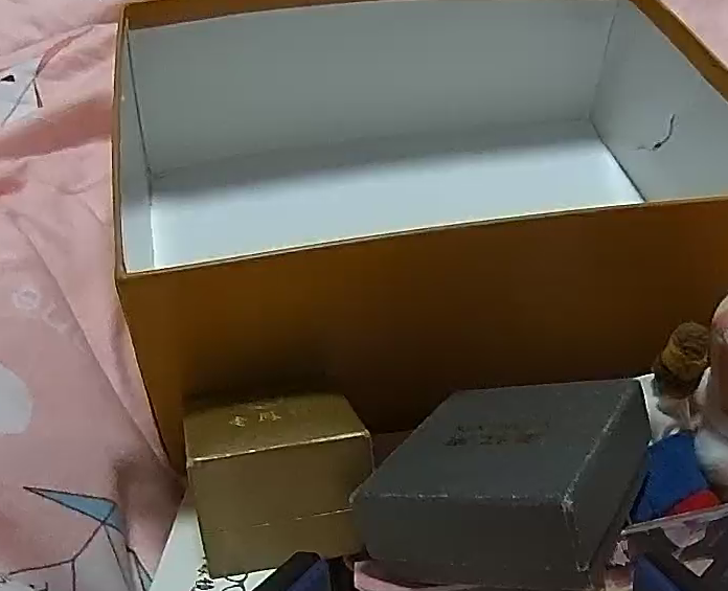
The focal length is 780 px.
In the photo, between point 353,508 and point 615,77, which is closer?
point 353,508

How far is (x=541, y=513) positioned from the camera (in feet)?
0.718

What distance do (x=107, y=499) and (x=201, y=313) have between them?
0.262 feet

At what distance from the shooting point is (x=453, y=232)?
259 millimetres

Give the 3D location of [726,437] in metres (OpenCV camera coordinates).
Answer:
(0.136, 0.052, 0.268)

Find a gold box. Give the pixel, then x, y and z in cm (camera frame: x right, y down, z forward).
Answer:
(275,479), at (-3.1, 6.1, 25.8)

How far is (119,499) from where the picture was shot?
28.5 cm

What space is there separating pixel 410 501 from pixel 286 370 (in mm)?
75

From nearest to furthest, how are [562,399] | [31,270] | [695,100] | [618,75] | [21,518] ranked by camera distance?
[21,518], [562,399], [31,270], [695,100], [618,75]

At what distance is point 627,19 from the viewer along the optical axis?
1.444 ft

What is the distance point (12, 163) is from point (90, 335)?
19.5 cm

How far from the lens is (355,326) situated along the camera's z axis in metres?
0.281

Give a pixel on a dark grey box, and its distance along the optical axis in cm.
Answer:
[510, 490], 22.6 cm

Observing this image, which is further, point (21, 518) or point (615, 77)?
point (615, 77)

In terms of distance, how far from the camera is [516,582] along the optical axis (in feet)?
0.762

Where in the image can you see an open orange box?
(479, 312)

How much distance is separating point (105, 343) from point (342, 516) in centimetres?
15.2

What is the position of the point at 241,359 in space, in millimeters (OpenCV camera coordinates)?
(-44, 22, 279)

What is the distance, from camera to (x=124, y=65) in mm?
387

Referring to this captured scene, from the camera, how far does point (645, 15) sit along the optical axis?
41.9 cm
